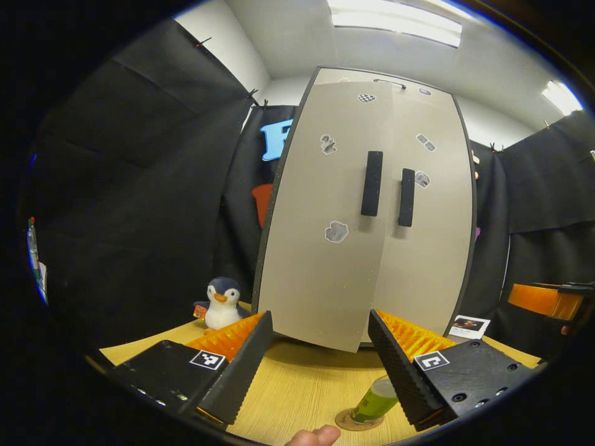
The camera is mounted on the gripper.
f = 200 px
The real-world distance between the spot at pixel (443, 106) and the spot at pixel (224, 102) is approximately 1.139 m.
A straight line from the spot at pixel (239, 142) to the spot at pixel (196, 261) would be 0.863 m long.
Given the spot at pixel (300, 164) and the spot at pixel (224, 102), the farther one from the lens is the spot at pixel (224, 102).
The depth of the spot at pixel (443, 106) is 0.423 m.
